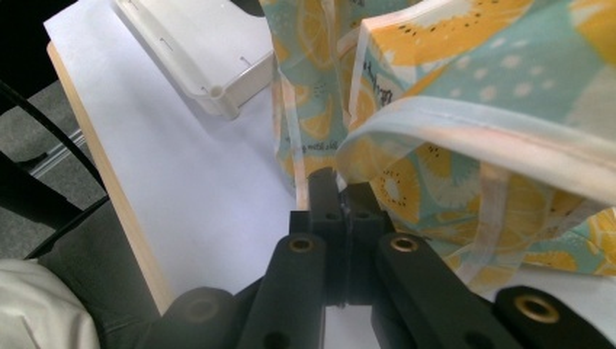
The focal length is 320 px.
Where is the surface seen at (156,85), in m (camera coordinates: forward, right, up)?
(0.370, -0.177, 0.106)

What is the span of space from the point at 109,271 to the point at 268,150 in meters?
0.28

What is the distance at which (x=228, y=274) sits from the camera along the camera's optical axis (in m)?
0.26

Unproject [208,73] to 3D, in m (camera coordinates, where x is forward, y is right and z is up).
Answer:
(0.362, -0.113, 0.117)

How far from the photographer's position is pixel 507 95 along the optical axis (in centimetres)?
6.4

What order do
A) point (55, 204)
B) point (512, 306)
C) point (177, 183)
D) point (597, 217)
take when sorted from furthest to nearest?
point (55, 204), point (177, 183), point (597, 217), point (512, 306)

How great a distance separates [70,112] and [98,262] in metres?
1.25

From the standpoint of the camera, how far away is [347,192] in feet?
0.32

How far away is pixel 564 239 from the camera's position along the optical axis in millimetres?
187

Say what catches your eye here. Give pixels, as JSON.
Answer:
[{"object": "cloth", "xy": [464, 80]}]

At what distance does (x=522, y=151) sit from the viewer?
61mm

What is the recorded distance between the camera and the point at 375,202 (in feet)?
0.30

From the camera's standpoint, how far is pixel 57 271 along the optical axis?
41.1 centimetres

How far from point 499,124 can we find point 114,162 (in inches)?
14.41

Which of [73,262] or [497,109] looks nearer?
[497,109]

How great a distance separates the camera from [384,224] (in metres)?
0.08

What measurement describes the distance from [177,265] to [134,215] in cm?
7.5

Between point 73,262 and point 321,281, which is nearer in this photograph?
point 321,281
